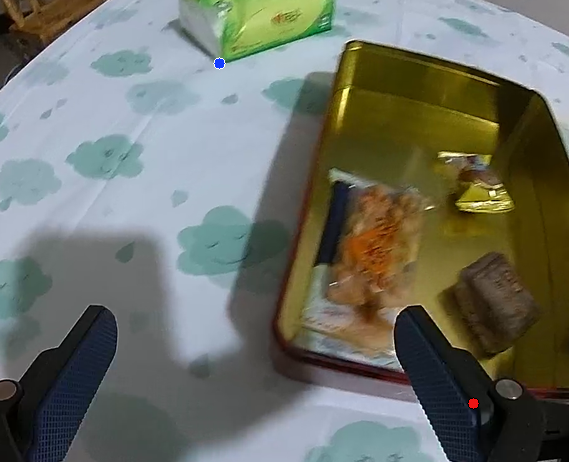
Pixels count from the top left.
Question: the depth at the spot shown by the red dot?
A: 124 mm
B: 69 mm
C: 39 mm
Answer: B

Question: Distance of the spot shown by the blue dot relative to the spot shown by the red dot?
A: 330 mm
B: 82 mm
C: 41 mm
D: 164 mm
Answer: A

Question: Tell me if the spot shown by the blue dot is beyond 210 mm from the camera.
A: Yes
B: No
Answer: A

